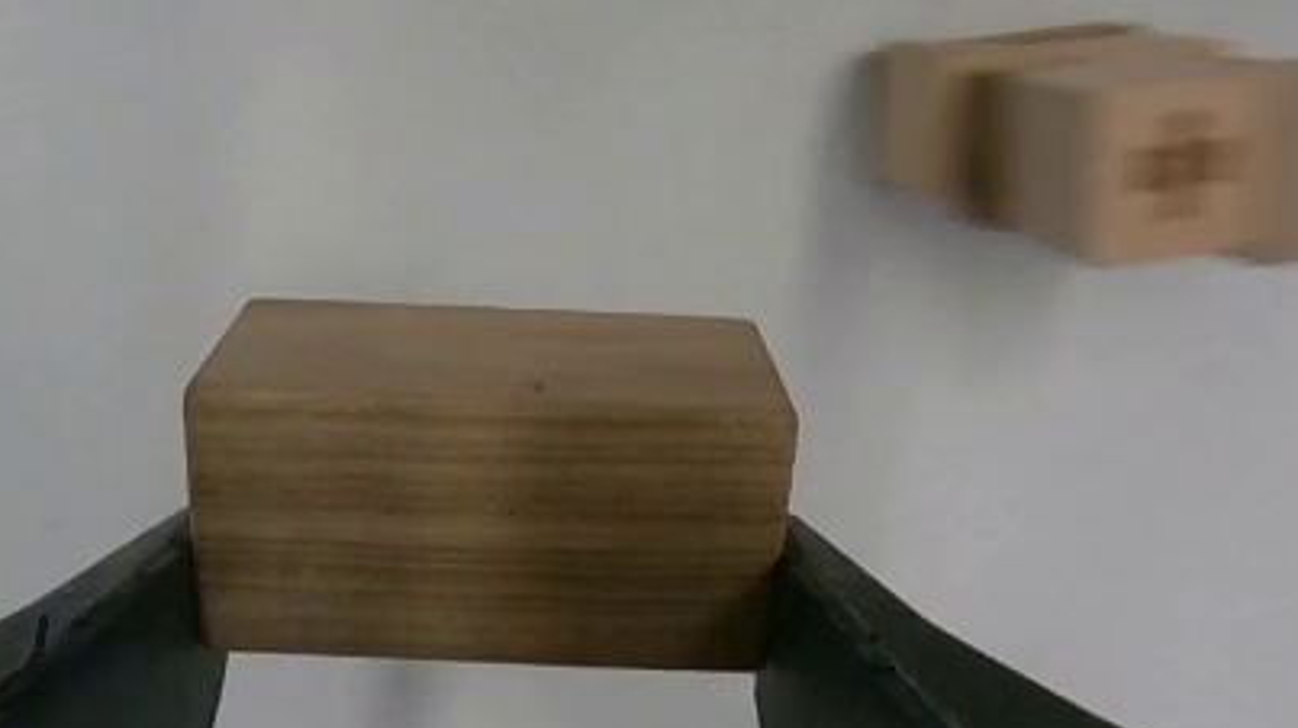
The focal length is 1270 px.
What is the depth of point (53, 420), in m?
0.290
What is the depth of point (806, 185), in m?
0.294
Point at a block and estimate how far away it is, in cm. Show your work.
Pixel: (420, 481)
Edges: (191, 472), (787, 497)
Span in pixels = √((787 - 191)² + (497 - 472)²) = 597 px
Physical span ≈ 5.9 cm
Distance = focal length · physical span / span in pixels = 1270 · 5.9 / 597 = 12.6 cm
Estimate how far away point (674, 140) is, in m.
0.287
